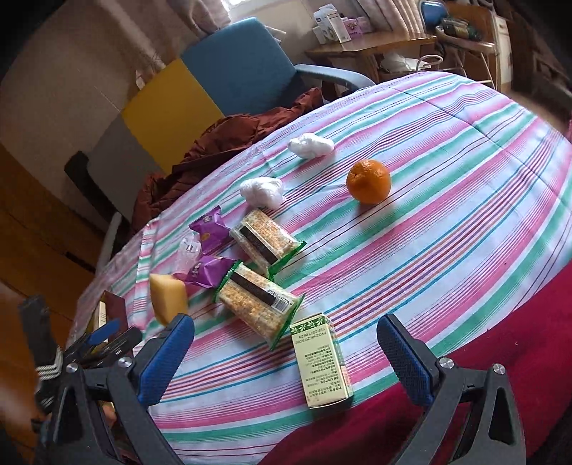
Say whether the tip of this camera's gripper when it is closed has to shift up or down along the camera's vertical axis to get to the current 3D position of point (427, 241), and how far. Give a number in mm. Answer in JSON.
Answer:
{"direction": "up", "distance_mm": 46}

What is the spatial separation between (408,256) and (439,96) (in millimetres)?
371

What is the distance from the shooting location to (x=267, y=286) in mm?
220

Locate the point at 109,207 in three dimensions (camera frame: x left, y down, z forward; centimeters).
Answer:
(101.5, -24.9, 95.3)

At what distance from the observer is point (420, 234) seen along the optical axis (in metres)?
0.190

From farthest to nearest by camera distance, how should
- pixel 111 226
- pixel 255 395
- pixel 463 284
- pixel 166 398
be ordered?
pixel 111 226 > pixel 166 398 > pixel 255 395 > pixel 463 284

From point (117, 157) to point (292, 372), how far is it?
3.793 ft

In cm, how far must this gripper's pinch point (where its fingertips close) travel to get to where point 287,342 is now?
8.6

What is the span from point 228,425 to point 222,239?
0.243 m

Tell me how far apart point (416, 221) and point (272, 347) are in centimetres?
19.0

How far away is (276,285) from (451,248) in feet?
0.593

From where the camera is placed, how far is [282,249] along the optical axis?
0.239m

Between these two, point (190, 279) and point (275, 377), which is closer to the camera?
point (275, 377)

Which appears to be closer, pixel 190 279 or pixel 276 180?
pixel 190 279

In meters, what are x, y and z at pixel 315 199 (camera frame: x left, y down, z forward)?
(-0.039, -0.067, 0.280)

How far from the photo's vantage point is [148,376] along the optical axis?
2.38 inches

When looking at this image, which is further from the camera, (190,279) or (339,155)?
(339,155)

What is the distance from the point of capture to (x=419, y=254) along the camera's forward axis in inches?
7.13

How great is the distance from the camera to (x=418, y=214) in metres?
0.201

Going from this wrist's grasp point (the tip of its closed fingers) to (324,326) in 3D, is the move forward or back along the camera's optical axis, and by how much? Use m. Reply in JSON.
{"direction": "forward", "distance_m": 0.032}

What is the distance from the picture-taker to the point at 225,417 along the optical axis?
177 millimetres

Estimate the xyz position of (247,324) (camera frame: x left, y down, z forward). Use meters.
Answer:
(0.037, 0.074, 0.210)

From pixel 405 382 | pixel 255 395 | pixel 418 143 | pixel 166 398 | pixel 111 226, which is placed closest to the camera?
pixel 405 382

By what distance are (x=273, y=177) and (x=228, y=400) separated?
0.319 m

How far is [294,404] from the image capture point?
0.162 metres

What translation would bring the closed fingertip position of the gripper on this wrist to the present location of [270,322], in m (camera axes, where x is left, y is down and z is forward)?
(0.014, 0.030, 0.067)

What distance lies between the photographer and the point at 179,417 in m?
0.195
